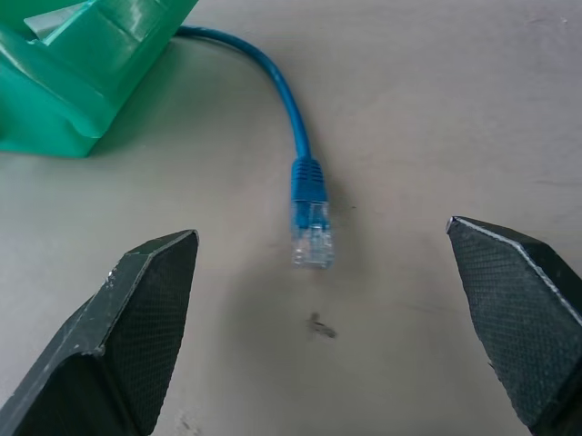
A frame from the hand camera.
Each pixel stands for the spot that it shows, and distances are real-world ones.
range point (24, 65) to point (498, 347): 145 mm
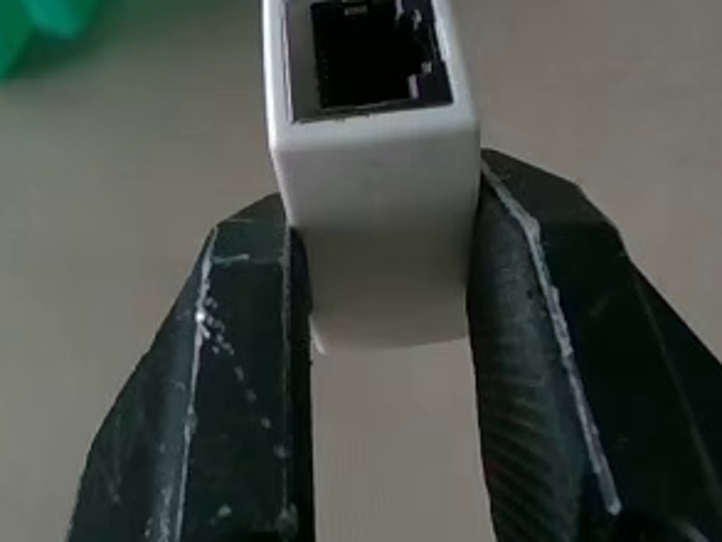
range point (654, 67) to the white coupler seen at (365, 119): 105 mm
